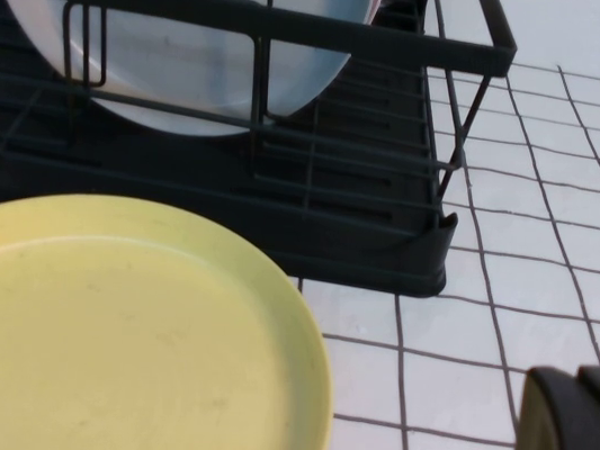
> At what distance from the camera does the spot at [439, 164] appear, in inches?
about 13.2 in
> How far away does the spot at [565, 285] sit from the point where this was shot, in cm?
about 37.4 cm
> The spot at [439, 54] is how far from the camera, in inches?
about 10.1 in
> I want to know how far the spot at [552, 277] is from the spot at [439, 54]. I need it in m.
about 0.174 m
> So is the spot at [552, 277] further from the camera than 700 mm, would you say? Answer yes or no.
no
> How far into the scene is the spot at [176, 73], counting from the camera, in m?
about 0.381 m
